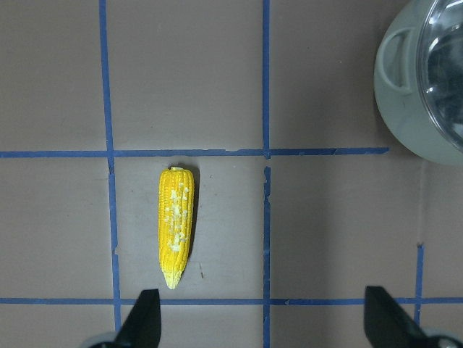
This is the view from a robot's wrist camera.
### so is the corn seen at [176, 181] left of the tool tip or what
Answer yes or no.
Yes

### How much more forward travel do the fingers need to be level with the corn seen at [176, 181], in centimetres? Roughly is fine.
32 centimetres in the pointing direction.

